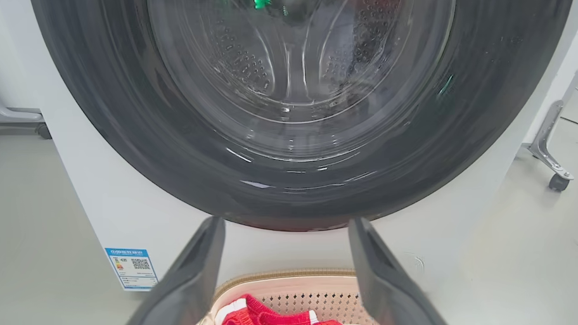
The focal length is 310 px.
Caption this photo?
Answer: A gripper reaches toward a basket of red fabric in front of a front-loading washing machine.
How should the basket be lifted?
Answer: Grip it firmly by the rim and keep it level so nothing falls out.
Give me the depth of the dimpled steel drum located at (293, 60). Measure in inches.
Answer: ~14.0 inches
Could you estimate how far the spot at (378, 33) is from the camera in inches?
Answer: ~13.1 inches
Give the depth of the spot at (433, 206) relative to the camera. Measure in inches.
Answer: ~16.7 inches
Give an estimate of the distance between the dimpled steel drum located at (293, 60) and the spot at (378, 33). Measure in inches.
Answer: ~3.8 inches
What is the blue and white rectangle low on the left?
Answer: It is a printed label stuck on the front of the white machine.
